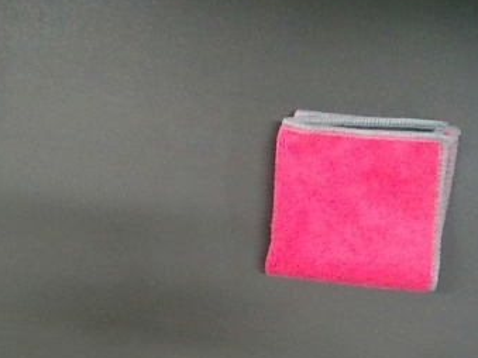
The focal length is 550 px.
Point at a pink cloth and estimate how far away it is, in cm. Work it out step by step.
Position in the image: (361, 192)
Endpoints: (274, 192), (446, 207)
Span in the image = √((446 - 274)² + (207 - 192)²) = 173 px
Actual span ≈ 12.0 cm
Depth = focal length · actual span / span in the image = 550 · 12.0 / 173 = 38.2 cm
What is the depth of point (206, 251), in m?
0.432
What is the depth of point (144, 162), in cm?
42.8
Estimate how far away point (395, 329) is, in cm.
41.5
